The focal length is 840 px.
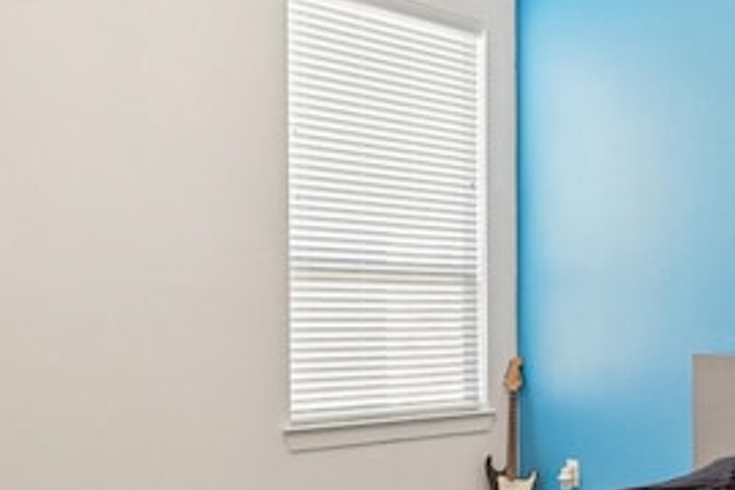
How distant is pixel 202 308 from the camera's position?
364cm

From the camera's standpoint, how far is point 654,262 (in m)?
3.52

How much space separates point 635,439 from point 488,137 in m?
1.74

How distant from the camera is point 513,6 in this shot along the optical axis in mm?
4537

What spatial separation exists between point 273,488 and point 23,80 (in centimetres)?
184

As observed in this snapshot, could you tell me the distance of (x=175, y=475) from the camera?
3.52m

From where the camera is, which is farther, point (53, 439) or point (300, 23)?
point (300, 23)

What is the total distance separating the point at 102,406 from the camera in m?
3.42

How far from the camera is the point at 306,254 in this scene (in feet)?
12.8

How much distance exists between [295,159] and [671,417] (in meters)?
2.00

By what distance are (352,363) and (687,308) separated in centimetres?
155

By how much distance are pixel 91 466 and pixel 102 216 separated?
0.95m

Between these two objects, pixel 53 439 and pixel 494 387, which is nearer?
pixel 53 439

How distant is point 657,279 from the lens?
3.50 metres

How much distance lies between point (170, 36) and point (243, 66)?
12.0 inches

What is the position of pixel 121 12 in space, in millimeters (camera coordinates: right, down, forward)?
(-897, -871, 3584)

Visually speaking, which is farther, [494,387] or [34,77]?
[494,387]

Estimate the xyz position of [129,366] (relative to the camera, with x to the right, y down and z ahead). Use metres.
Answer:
(-0.89, 0.49, 3.49)

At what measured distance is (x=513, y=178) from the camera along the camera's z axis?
14.6 feet

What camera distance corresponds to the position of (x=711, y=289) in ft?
10.5

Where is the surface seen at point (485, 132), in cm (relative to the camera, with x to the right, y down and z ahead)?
(63, -58, 439)
